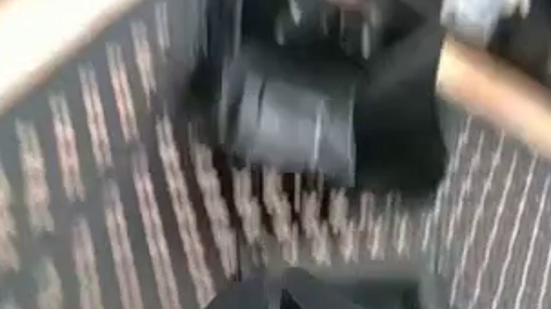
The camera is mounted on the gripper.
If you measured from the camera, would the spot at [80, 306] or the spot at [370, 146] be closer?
spot at [80, 306]
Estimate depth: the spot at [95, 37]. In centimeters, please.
22.6
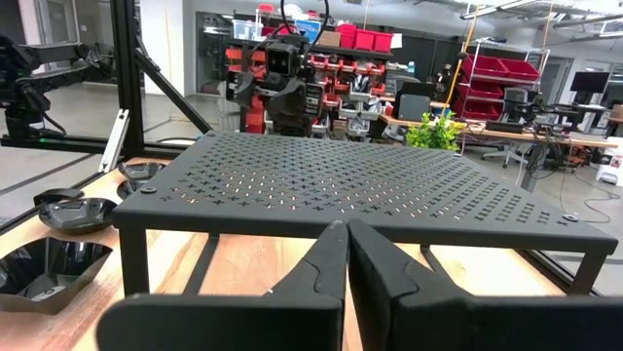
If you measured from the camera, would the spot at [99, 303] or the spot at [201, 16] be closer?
spot at [99, 303]
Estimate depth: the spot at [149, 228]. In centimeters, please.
18.4
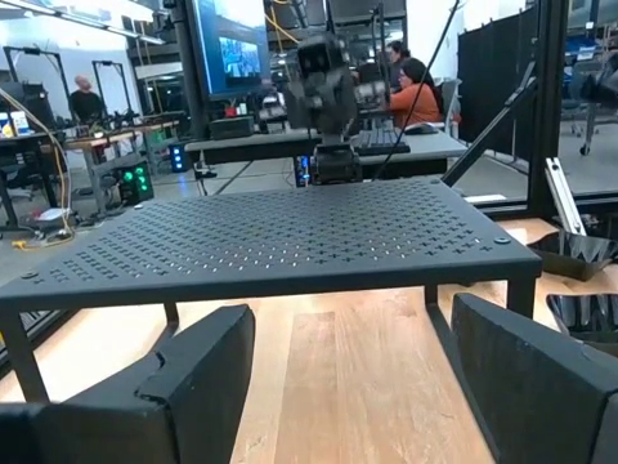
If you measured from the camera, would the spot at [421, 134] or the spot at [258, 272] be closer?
spot at [258, 272]
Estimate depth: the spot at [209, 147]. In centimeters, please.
127.6
